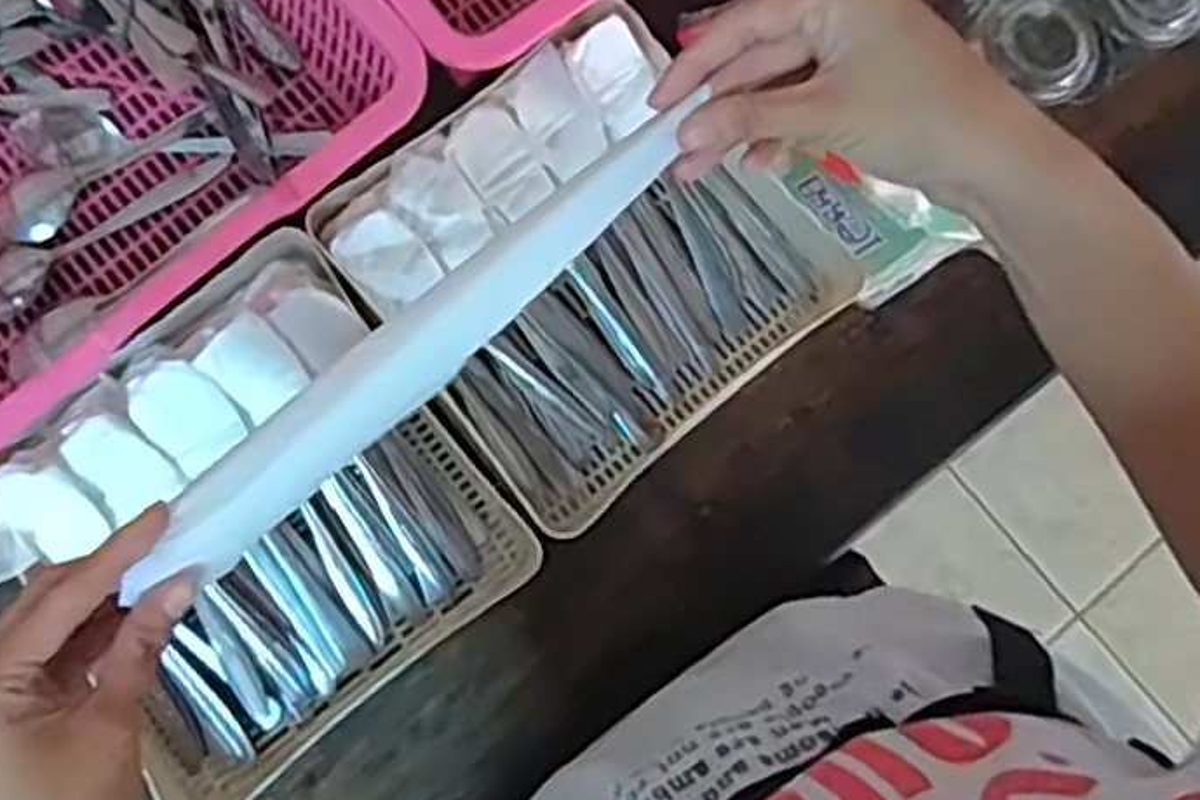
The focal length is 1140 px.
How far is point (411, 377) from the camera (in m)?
0.38
